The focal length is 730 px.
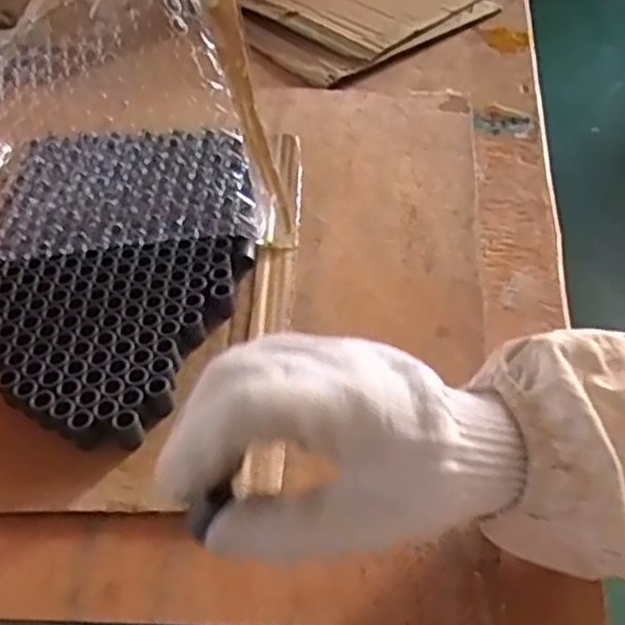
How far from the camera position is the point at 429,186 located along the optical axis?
554 mm

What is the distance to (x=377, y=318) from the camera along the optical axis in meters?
0.46

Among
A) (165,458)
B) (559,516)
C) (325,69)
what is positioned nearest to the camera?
(165,458)

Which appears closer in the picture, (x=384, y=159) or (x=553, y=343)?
(x=553, y=343)

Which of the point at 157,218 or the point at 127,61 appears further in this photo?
the point at 127,61

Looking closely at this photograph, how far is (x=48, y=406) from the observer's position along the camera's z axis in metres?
0.41

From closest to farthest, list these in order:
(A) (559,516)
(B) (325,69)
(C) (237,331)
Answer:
(A) (559,516) → (C) (237,331) → (B) (325,69)

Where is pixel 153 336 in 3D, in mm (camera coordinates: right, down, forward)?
(-95, 15, 436)

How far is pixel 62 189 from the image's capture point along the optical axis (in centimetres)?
53.8

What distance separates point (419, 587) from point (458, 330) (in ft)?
0.54

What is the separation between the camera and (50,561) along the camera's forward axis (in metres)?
0.37

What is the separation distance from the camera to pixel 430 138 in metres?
0.59

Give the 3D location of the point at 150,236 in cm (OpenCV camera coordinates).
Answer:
(-11.0, -5.2, 49.3)

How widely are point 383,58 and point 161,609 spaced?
21.49 inches

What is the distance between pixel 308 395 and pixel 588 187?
1635 mm

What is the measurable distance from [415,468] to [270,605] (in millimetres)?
133

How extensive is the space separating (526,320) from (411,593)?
0.662 ft

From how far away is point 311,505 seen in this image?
26.2 centimetres

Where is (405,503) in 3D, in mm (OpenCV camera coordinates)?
(34, 70, 266)

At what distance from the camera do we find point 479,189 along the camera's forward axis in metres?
0.56

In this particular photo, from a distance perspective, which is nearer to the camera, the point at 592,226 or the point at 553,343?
the point at 553,343

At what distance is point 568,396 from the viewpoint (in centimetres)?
28.9

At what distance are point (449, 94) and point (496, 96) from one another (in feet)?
0.16
